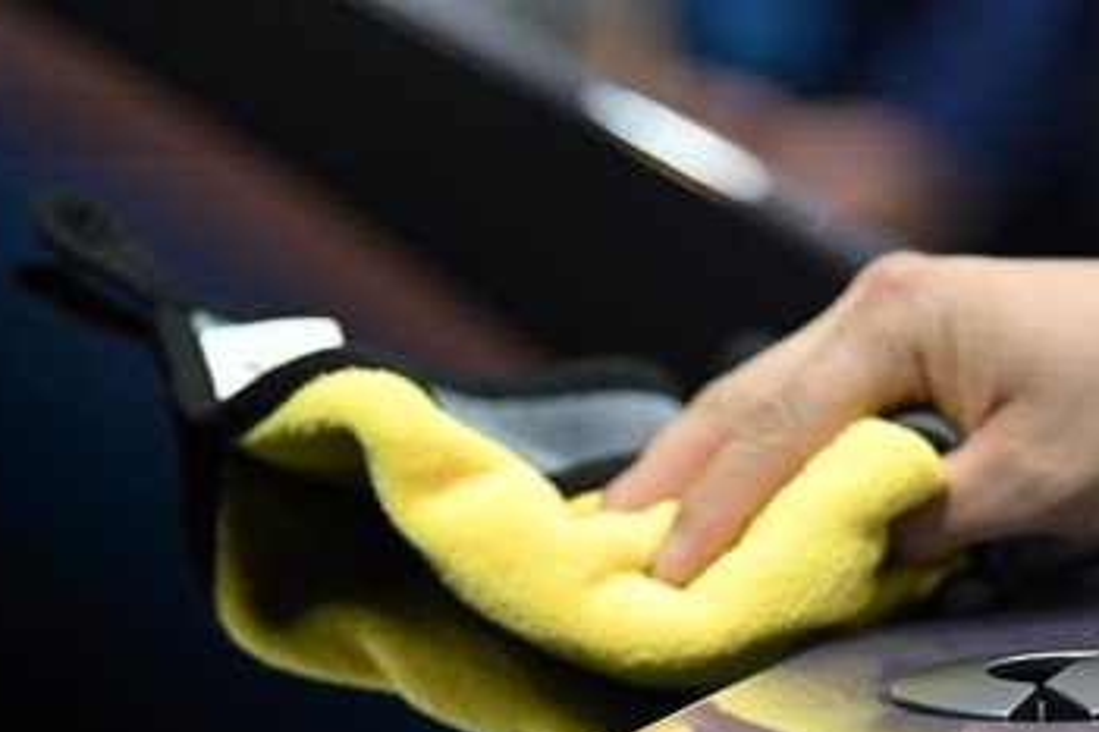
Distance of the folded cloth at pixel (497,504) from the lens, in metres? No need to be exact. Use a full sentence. The folded cloth at pixel (497,504) is at a depth of 0.98m.
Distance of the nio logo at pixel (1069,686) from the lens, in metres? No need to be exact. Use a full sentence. The nio logo at pixel (1069,686) is at a depth of 0.91m.
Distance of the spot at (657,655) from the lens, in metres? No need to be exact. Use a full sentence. The spot at (657,655) is at a depth of 0.97m.
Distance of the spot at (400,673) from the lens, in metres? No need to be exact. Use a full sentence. The spot at (400,673) is at a depth of 1.00m.
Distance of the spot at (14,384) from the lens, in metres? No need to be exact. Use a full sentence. The spot at (14,384) is at a depth of 1.07m.
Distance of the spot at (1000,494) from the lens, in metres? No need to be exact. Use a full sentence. The spot at (1000,494) is at a depth of 1.02m.
